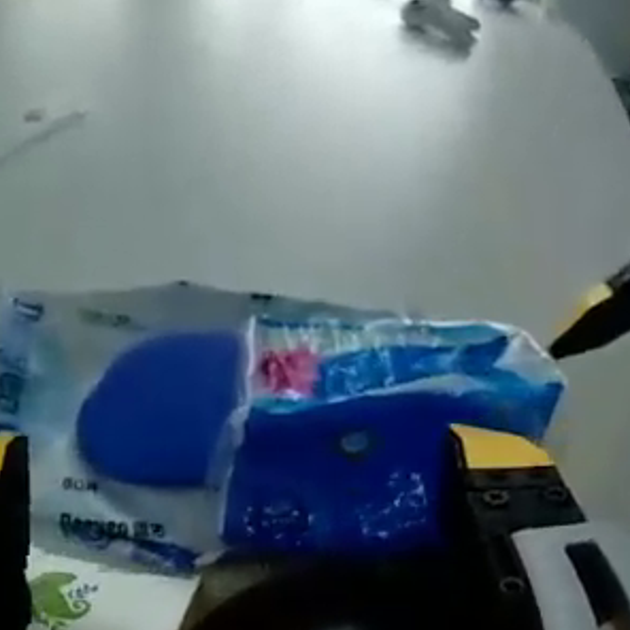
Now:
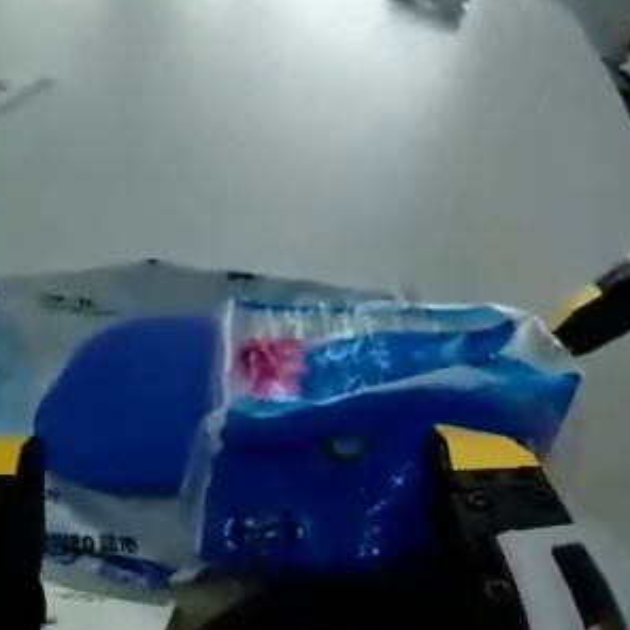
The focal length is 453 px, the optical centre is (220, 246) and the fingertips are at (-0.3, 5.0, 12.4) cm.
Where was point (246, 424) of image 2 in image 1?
[265, 419]
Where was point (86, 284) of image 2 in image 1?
[123, 302]
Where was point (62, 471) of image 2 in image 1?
[100, 466]
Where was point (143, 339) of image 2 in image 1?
[175, 352]
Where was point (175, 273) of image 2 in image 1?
[203, 293]
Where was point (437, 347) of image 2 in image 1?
[434, 359]
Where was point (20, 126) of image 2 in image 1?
[53, 156]
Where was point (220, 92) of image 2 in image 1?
[241, 124]
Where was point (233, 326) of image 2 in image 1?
[255, 340]
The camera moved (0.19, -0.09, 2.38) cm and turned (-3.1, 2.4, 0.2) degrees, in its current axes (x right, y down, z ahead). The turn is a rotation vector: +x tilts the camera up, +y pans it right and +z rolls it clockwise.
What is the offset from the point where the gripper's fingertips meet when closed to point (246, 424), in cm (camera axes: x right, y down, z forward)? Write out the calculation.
In image 1: (265, 419)
Lens distortion: small
Corrected for the turn = (265, 419) rotated by (3.1, -2.4, -0.2) degrees = (246, 391)
Parallax in y = 391 - 424 = -33 px
Pixels from centre = 391 - 246 = 145 px
Depth = (focal length * move down - pixels from centre * move ahead) / parallax = (453 * (-0.09) - 145 * 2.38) / (-33) = (-40.77 - 345.1) / (-33) = -385.87 / (-33) = 11.7 cm
Right of the camera: about 0.7 cm
Down from the camera: about 4.9 cm
Offset = (right, down, depth) - fingertips = (0.7, 4.9, 11.7) - (-0.3, 5.0, 12.4) = (1.0, -0.1, -0.7) cm
Between the fingers? yes
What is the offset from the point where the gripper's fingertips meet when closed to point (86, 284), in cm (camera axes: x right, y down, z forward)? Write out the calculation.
In image 1: (123, 302)
Lens distortion: too large to triangulate
Depth: about 19.1 cm
Right of the camera: about -5.9 cm
Down from the camera: about 1.7 cm
Offset = (right, down, depth) - fingertips = (-5.9, 1.7, 19.1) - (-0.3, 5.0, 12.4) = (-5.6, -3.3, 6.7) cm
Between the fingers? no
